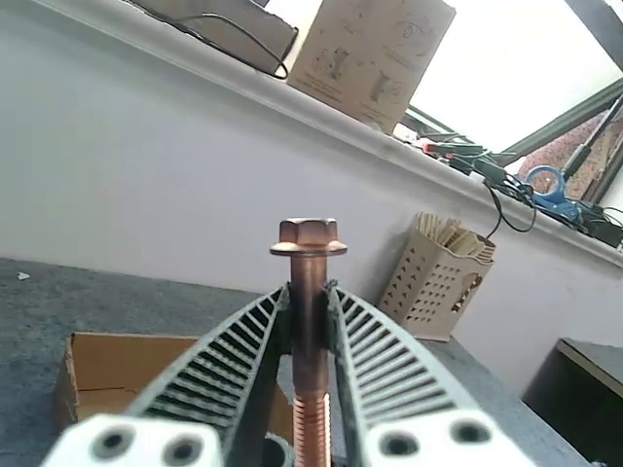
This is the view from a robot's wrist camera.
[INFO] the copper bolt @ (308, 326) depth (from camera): 12.7cm
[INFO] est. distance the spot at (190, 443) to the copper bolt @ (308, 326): 5.8cm
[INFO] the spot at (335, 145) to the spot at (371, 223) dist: 14.0cm
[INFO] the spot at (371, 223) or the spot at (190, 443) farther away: The spot at (371, 223)
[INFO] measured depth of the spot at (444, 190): 66.5cm
